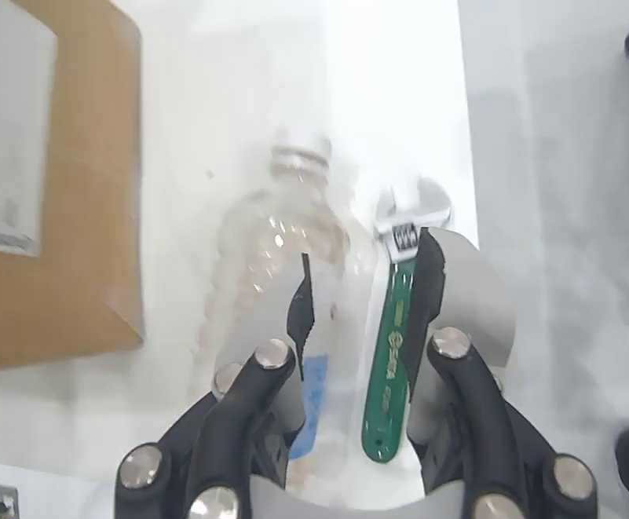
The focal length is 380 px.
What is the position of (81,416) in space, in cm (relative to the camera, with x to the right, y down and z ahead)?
(-16.3, 11.0, 27.8)

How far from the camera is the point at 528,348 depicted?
70.1 cm

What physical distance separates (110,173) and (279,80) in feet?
0.41

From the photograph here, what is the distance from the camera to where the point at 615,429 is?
63.6 cm

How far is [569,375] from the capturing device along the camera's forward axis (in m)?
0.67

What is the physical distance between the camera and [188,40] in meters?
0.28

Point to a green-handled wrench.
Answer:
(393,327)

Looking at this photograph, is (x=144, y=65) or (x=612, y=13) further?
(x=612, y=13)

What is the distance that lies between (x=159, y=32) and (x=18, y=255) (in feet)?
0.62

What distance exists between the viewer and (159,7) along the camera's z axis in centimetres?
29.2

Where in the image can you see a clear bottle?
[270,246]

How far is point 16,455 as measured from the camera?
0.30 meters

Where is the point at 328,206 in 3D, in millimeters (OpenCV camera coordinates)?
(7, -30, 229)

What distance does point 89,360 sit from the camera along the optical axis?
0.28m

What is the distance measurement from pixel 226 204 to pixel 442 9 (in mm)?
181

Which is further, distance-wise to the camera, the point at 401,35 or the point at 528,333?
the point at 528,333

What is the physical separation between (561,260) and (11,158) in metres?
0.81

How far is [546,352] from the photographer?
2.264 ft

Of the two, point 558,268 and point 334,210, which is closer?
point 334,210
